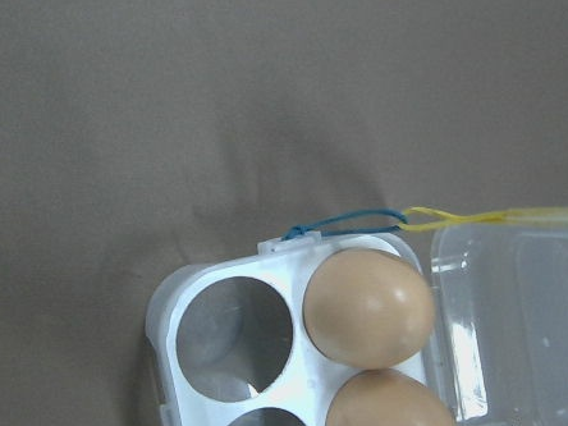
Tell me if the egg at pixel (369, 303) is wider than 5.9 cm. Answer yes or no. No
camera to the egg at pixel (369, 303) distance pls Approximately 20.3 cm.
